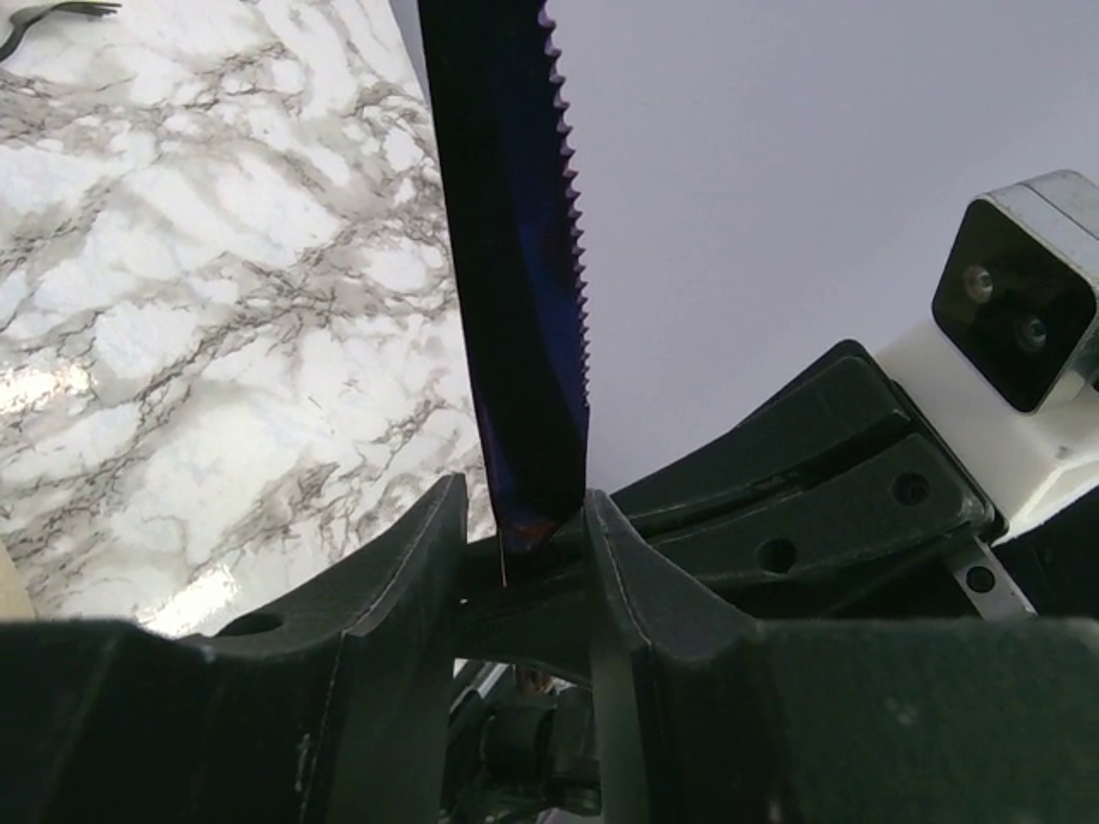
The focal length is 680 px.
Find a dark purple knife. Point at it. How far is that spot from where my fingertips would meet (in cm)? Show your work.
Where the fingertips would meet: pixel (525, 505), depth ≈ 14.9 cm
Dark purple knife: pixel (517, 258), depth ≈ 9.2 cm
Forward = object depth - fingertip depth = 9.2 - 14.9 = -5.7 cm
Right of the fingertips ≈ 0.1 cm
Down from the fingertips ≈ -4.1 cm
Distance = √(forward² + right² + down²) = √((-5.7)² + 0.1² + (-4.1)²) = 7.0 cm
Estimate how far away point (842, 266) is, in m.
0.604
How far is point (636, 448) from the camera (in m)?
0.758
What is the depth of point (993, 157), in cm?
52.6
